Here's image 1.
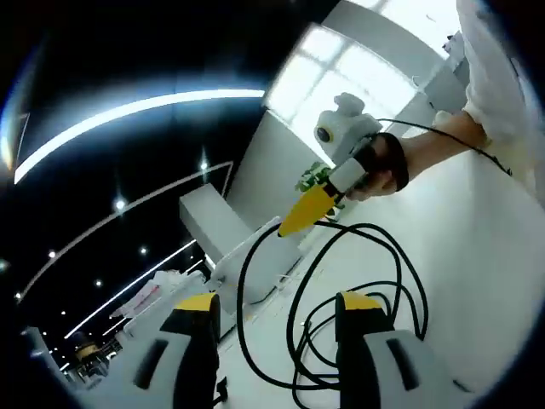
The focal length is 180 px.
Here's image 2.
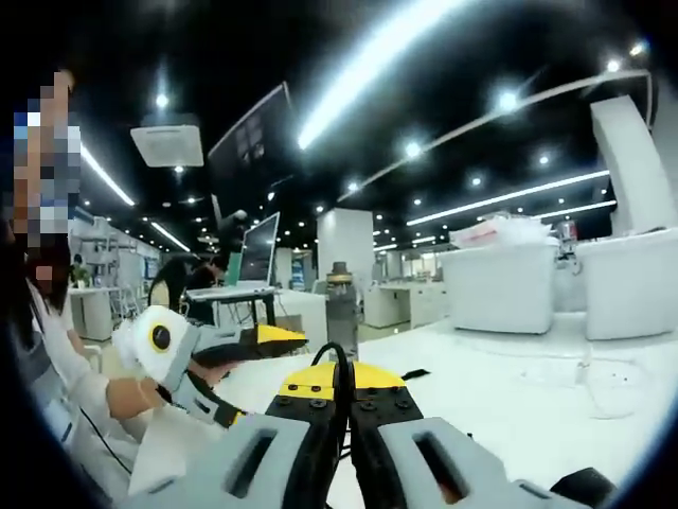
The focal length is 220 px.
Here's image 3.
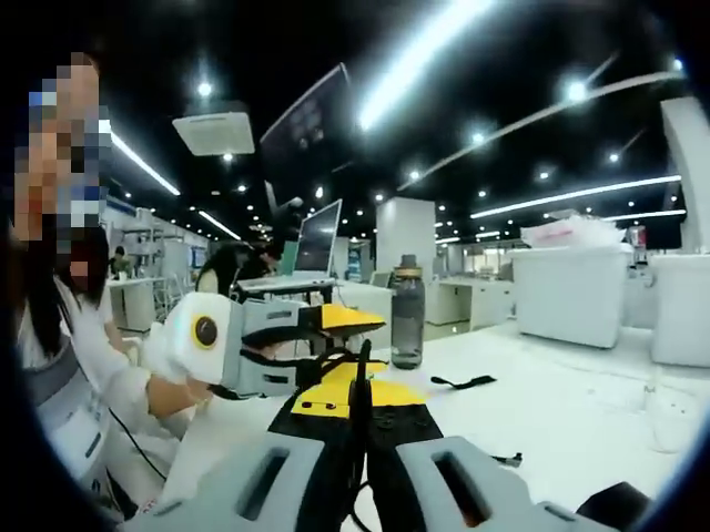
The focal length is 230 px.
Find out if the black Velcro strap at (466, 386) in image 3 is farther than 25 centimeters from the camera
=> yes
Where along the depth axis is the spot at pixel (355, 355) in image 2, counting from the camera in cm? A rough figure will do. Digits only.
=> 49
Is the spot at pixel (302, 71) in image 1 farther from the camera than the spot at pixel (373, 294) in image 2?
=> no
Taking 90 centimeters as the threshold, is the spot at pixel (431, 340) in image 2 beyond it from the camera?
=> no
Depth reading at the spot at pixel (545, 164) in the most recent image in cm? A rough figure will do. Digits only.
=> 304
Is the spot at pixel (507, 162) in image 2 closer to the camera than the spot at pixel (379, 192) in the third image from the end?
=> no
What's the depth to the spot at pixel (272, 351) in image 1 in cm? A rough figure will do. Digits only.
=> 27
